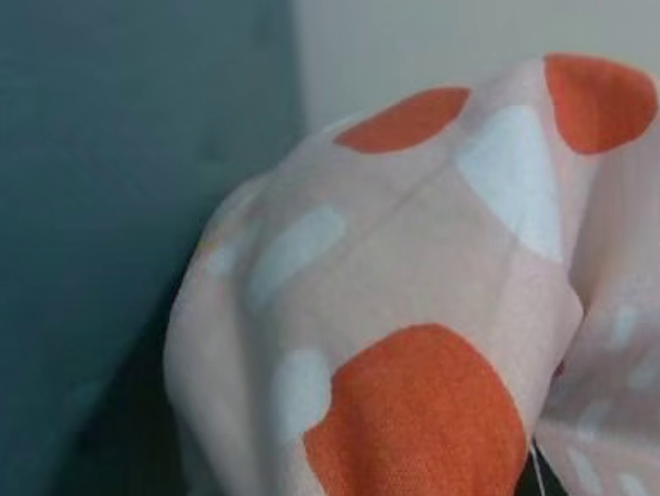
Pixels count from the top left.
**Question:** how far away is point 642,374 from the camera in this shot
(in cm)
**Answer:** about 10.4 cm

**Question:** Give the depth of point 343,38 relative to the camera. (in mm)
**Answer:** about 866 mm

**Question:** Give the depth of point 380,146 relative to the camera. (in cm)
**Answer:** about 11.0 cm

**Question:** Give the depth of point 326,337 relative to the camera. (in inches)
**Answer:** about 3.2 in

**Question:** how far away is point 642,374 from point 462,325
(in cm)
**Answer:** about 4.4 cm

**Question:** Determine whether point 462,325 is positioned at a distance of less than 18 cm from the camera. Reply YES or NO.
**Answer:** YES

